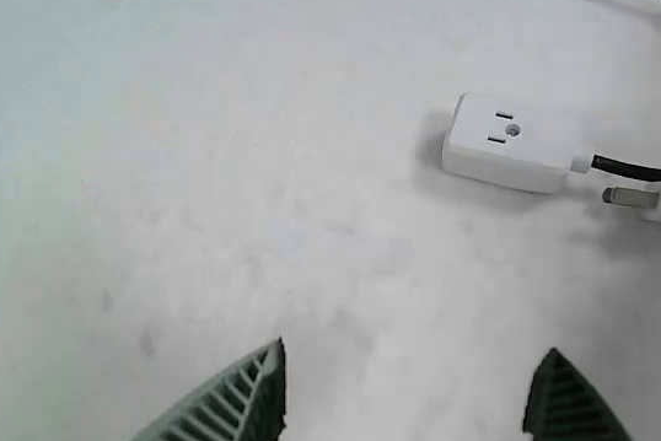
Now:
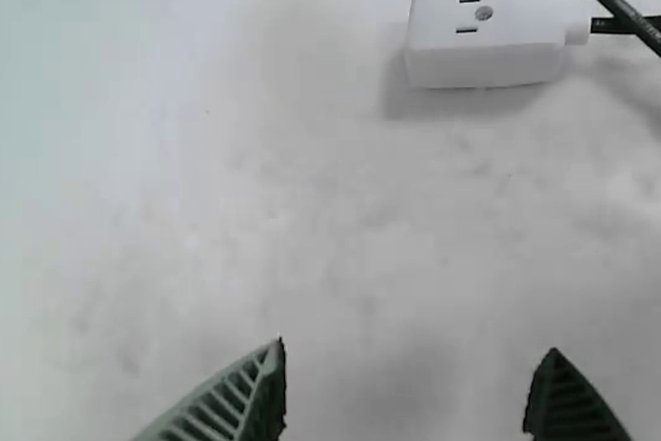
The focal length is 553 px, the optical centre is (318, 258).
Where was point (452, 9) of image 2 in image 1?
[488, 119]
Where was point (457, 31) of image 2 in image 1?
[489, 138]
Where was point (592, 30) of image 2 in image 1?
[593, 164]
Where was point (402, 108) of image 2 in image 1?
[428, 184]
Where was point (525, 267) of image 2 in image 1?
[500, 338]
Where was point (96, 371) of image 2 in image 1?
[117, 339]
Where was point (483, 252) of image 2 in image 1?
[469, 318]
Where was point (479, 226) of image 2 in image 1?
[471, 296]
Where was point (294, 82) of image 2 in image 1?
[342, 137]
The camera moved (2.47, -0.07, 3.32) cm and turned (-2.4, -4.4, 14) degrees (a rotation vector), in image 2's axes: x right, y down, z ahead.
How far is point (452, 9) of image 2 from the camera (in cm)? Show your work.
Match in image 1: (488, 119)
Lens distortion: small
Without the rotation = (488, 119) rotated by (2.4, 4.4, -14) degrees = (494, 47)
Shift in x = 494 - 452 = 42 px
Pixels from centre = 494 - 318 = 176 px
Depth = (focal length * move right - pixels from centre * move ahead) / shift = (553 * 2.47 - 176 * 3.32) / 42 = (1365.91 - 584.32) / 42 = 781.59 / 42 = 18.6 cm
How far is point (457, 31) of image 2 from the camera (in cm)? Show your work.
Match in image 1: (489, 138)
Lens distortion: small
Without the rotation = (489, 138) rotated by (2.4, 4.4, -14) degrees = (500, 66)
Shift in x = 500 - 457 = 43 px
Pixels from centre = 500 - 318 = 182 px
Depth = (focal length * move right - pixels from centre * move ahead) / shift = (553 * 2.47 - 182 * 3.32) / 43 = (1365.91 - 604.24) / 43 = 761.67 / 43 = 17.7 cm
